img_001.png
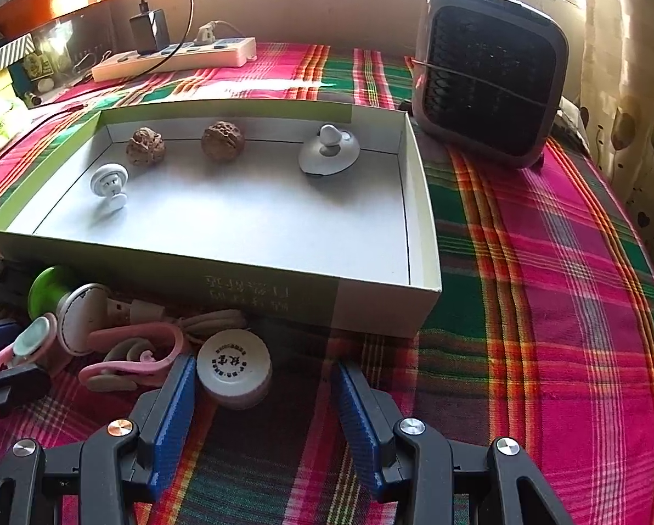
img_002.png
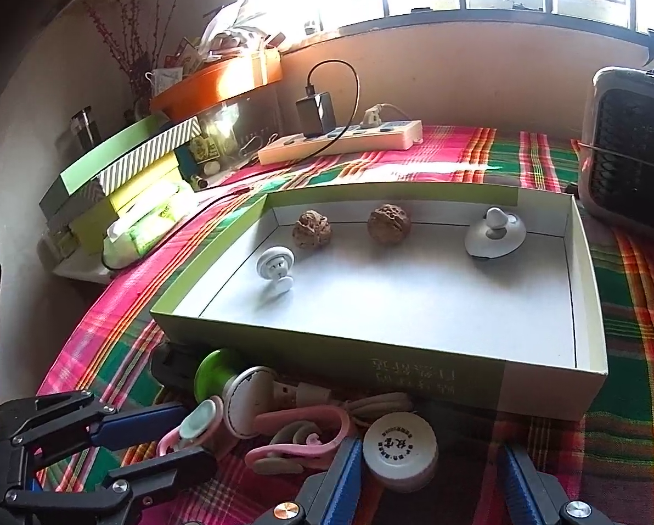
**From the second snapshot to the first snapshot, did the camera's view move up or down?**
down

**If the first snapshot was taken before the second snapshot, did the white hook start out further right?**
no

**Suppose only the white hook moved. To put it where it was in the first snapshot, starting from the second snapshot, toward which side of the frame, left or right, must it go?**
left

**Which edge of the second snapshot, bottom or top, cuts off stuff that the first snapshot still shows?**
bottom

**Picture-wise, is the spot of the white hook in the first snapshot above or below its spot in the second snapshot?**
above

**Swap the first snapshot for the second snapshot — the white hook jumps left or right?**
right

